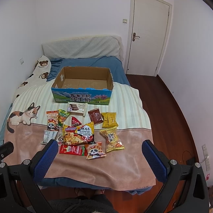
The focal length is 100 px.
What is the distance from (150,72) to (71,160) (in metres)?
2.56

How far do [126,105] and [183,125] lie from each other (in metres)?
1.61

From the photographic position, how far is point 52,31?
1.33 meters

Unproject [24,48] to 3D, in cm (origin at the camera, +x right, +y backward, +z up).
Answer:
(-126.0, -97.5, 94.6)

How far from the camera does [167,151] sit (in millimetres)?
1117

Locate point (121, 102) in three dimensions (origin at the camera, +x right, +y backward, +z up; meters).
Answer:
(0.085, -0.558, 0.025)

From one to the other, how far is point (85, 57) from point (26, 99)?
5.222 feet

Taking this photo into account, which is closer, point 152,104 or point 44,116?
point 44,116

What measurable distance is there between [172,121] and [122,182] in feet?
5.32

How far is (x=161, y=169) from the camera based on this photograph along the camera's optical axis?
64 mm

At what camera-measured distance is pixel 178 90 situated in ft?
5.36

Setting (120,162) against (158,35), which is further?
(158,35)

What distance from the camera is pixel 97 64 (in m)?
1.57

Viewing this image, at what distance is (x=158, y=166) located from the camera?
0.230 feet

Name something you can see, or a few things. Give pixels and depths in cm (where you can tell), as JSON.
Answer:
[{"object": "Franzzi biscuit pack", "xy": [78, 107]}, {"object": "red flat packet", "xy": [73, 149]}, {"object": "empty open cardboard milk box", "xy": [82, 96]}, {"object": "wooden floor", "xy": [171, 108], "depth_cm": 166.9}, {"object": "yellow Sedaap noodle pack", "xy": [78, 133]}, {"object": "panda packet", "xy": [52, 121]}]

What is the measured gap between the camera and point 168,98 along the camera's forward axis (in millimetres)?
1850

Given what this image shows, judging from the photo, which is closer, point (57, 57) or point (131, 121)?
point (131, 121)

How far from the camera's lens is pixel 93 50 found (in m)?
1.73
